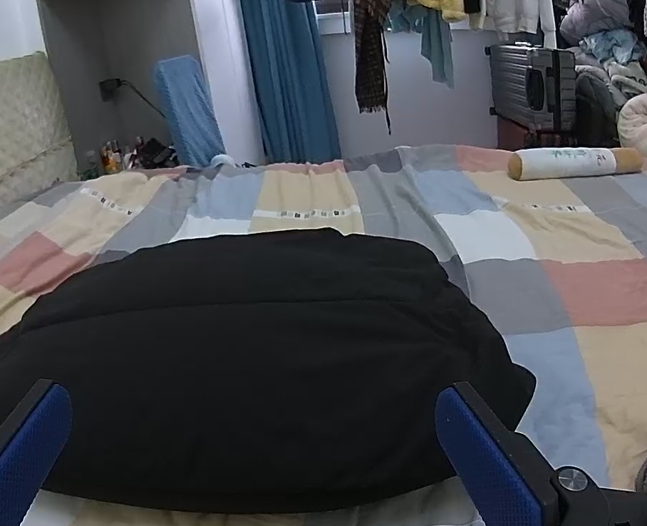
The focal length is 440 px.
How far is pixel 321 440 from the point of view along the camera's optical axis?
0.295m

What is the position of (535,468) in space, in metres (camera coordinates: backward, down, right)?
(-0.075, 0.041, 0.045)

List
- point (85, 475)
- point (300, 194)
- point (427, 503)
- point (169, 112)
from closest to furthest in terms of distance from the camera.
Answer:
point (85, 475), point (427, 503), point (300, 194), point (169, 112)

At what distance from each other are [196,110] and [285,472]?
1.418 m

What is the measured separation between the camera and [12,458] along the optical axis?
2.62 inches

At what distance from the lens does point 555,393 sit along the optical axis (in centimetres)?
42.1

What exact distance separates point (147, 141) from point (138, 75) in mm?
291

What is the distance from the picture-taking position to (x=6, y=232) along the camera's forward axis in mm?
793

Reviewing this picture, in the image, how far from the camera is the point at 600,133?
5.586 feet

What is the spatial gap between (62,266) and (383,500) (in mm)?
753

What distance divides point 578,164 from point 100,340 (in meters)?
1.064

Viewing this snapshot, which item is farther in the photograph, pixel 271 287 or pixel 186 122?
pixel 186 122

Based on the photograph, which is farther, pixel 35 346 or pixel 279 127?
pixel 279 127

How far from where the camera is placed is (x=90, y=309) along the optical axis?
38.3cm

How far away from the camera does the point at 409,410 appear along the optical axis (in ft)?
0.985

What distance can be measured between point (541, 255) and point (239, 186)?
721mm

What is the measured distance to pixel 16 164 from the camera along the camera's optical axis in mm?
1038

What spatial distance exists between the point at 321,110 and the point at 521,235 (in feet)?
5.985

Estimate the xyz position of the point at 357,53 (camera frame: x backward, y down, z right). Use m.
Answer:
(-1.550, -0.799, 0.154)

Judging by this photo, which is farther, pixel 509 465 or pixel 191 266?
pixel 191 266

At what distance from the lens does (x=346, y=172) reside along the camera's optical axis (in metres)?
1.070

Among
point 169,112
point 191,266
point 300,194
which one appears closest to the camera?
point 191,266

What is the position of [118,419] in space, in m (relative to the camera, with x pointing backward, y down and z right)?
(-0.301, 0.125, -0.156)
